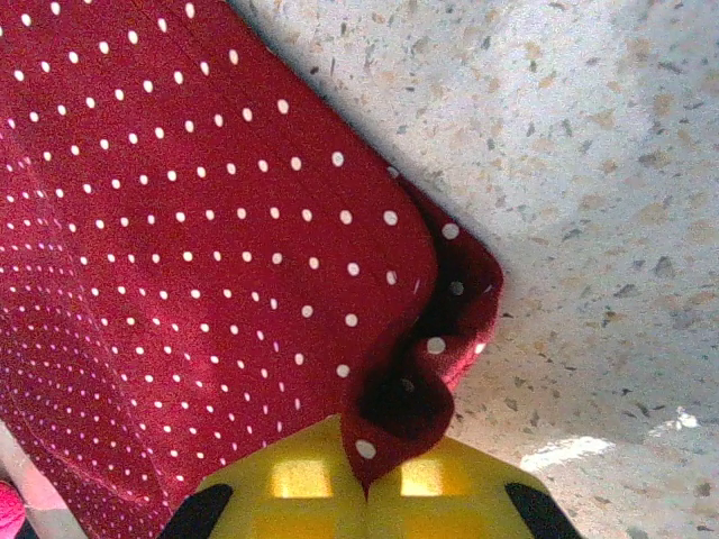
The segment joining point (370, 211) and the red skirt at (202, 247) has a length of 53 mm.
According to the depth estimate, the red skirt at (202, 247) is 117 mm from the camera.
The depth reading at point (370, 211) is 87 mm.
